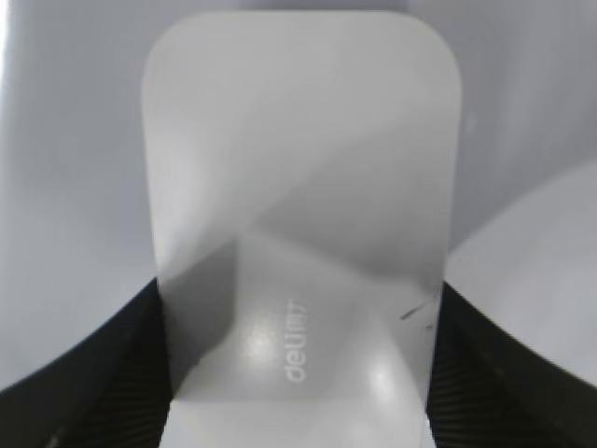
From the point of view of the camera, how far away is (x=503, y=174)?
126 millimetres

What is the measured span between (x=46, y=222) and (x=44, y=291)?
27 millimetres

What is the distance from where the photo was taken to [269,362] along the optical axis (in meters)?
0.102

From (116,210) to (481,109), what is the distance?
0.349 ft

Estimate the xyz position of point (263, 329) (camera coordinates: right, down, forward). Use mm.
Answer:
(-8, 27, 100)

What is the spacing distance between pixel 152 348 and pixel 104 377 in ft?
0.068

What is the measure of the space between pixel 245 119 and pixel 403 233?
3.9 centimetres

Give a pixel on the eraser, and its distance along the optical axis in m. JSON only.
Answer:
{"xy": [300, 225], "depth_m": 0.093}

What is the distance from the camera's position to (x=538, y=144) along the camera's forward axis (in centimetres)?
12.2

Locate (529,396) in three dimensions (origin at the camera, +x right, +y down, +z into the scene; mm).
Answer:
(34, 28, 69)

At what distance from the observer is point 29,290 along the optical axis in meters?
0.152

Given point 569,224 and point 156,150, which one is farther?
point 569,224

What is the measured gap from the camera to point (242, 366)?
0.103m

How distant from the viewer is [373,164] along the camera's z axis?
89 millimetres

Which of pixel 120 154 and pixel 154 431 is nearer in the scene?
pixel 154 431

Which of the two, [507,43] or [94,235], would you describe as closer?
[507,43]

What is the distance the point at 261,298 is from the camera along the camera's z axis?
9.8cm

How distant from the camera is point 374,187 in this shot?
0.091 m
